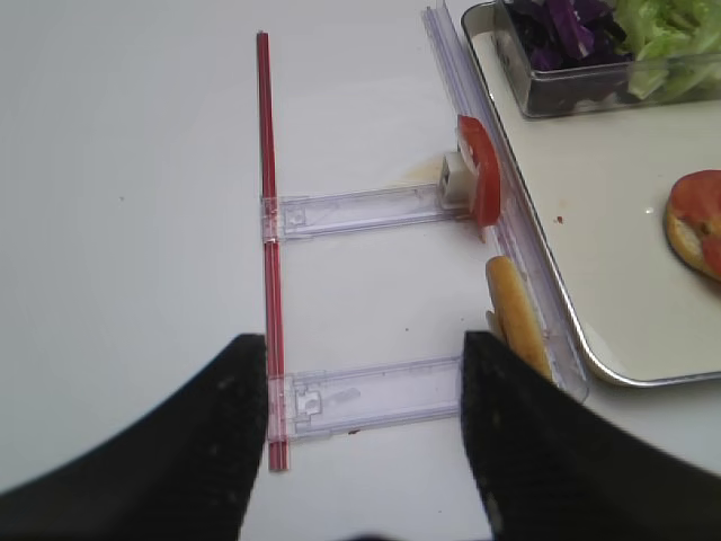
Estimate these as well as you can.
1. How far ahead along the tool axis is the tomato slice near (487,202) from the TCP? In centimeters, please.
24.0 cm
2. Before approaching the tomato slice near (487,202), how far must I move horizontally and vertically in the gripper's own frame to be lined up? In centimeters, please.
right: 8.3 cm, down: 3.5 cm
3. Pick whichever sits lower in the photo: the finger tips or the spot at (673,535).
the spot at (673,535)
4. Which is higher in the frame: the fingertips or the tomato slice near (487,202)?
the tomato slice near (487,202)
